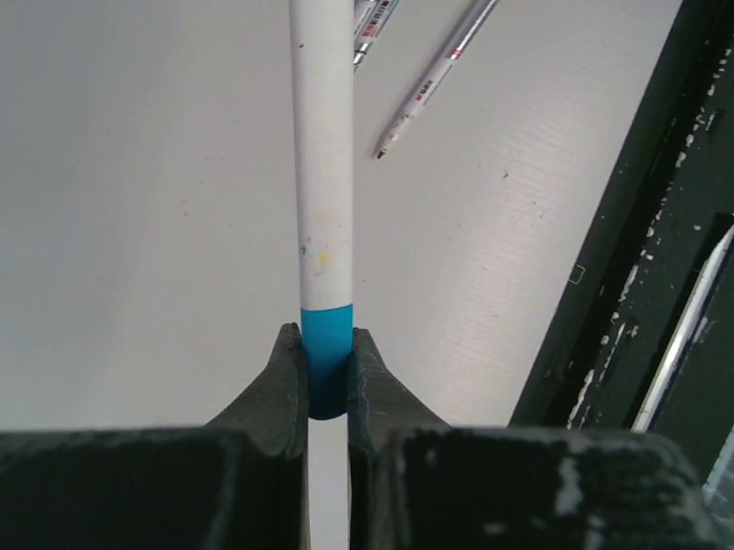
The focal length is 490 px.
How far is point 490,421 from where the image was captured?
0.36 metres

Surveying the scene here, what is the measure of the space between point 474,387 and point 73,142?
314mm

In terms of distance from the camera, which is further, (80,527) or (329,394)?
(329,394)

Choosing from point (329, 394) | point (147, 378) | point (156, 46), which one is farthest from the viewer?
point (147, 378)

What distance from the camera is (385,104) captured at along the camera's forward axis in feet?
1.05

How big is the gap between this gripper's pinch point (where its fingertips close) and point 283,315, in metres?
0.19

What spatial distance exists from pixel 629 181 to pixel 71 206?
0.38m

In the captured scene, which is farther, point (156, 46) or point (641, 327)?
point (641, 327)

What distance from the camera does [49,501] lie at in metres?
0.03

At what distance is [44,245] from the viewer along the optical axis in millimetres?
307

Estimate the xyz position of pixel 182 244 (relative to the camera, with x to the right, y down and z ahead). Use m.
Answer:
(-0.121, -0.020, 0.317)

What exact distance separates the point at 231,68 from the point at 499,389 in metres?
0.28

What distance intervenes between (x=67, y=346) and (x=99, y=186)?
0.11 metres

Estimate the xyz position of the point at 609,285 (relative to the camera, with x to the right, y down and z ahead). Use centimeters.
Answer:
(17.1, 0.8, 35.9)

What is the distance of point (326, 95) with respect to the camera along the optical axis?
102 mm

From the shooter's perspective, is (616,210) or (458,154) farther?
(616,210)

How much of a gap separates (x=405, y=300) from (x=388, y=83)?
0.471 ft

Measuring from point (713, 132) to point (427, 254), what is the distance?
0.700 ft

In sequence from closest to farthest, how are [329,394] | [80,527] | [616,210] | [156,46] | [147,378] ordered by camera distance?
[80,527]
[329,394]
[156,46]
[147,378]
[616,210]

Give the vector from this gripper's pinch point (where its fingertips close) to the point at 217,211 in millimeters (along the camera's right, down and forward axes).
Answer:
(-87, -60, 168)

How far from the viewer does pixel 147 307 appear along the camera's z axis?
32.0 centimetres

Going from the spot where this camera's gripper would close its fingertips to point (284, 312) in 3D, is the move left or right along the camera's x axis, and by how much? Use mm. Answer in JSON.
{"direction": "left", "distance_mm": 45}

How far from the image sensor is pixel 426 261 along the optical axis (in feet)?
1.11

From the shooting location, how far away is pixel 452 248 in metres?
0.34

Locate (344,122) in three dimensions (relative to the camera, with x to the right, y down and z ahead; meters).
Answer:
(-0.005, -0.033, 0.105)

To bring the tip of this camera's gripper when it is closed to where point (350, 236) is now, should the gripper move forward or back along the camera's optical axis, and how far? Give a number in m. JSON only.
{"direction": "back", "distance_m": 0.035}

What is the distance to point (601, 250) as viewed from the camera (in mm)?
356
